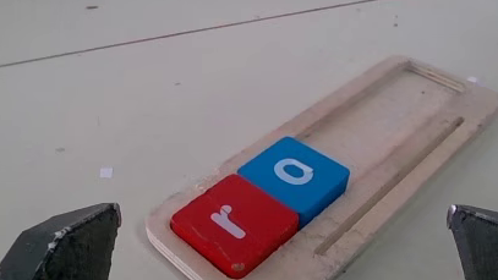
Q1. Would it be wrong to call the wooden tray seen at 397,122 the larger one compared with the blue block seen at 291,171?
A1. no

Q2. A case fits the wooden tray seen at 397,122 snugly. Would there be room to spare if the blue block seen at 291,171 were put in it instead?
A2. yes

